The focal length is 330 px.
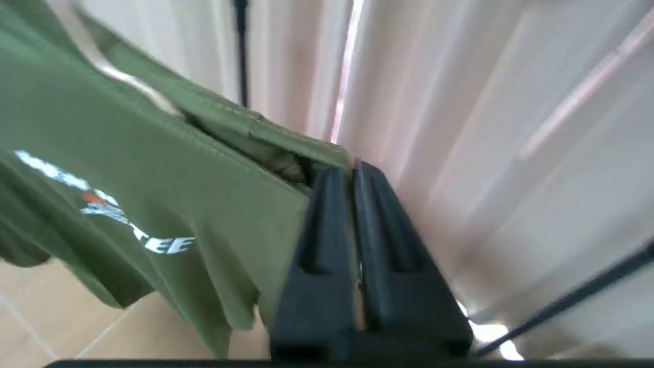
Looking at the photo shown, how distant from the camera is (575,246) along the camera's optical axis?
0.746 metres

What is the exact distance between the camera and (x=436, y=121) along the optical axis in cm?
67.4

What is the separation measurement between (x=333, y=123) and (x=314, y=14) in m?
0.250

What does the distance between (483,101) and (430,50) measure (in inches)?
5.30

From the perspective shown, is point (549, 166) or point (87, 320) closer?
point (549, 166)

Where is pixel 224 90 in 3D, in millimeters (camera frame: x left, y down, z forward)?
(292, -278, 954)

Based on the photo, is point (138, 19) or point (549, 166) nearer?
point (549, 166)

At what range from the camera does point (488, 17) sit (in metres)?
0.510

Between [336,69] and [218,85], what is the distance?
0.418m

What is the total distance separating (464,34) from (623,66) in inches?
9.14

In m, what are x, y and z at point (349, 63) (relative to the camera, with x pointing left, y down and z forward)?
(-0.049, -0.250, 0.675)

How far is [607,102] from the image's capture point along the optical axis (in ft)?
1.725

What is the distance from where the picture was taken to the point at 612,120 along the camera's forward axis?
53.9 cm

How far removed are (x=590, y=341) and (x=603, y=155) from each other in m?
0.417

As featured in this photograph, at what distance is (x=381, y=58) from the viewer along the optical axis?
63.6cm

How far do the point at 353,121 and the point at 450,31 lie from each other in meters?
0.287

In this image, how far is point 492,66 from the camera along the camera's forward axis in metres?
0.555

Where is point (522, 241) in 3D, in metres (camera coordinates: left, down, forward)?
(-0.475, 0.132, 0.798)

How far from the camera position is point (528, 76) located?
542 millimetres

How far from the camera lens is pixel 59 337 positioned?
0.906 metres
